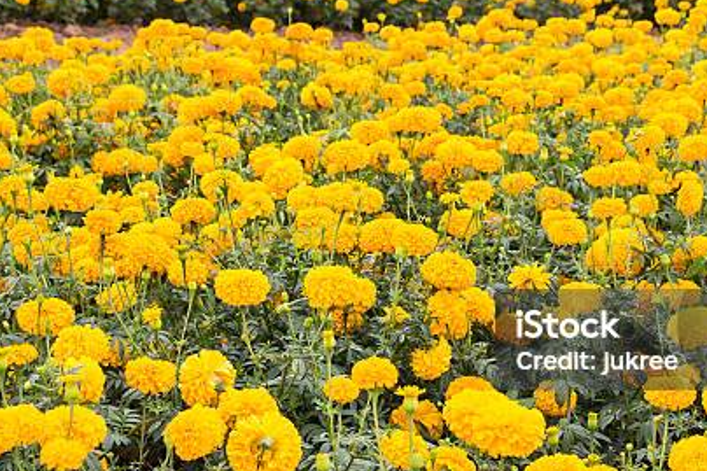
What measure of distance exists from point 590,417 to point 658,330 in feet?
1.94

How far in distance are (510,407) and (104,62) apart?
4.33 metres

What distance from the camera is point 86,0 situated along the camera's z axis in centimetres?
1053

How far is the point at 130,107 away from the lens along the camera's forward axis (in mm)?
5391

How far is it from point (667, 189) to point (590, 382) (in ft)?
4.05

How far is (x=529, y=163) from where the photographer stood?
5.03 m

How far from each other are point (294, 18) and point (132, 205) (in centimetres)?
733

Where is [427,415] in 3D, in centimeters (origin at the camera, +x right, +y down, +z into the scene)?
(20, 49, 308)

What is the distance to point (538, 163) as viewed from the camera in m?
4.83

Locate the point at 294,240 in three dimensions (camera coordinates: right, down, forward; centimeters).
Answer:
(-20, 2, 388)

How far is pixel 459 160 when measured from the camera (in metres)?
4.35

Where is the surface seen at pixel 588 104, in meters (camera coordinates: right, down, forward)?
(1.14, -0.64, 5.39)

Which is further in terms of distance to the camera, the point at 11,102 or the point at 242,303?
the point at 11,102

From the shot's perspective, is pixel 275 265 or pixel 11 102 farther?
pixel 11 102

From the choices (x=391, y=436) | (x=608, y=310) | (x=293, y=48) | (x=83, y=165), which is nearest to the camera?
(x=391, y=436)

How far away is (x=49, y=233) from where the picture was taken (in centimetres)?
391

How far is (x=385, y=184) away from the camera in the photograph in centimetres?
475

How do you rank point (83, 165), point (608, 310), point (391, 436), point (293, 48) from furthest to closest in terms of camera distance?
1. point (293, 48)
2. point (83, 165)
3. point (608, 310)
4. point (391, 436)

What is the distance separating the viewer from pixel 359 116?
577cm

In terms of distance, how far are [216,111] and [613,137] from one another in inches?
68.2

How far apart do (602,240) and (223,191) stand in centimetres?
134

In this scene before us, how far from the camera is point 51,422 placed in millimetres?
2440

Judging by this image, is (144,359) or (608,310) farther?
(608,310)
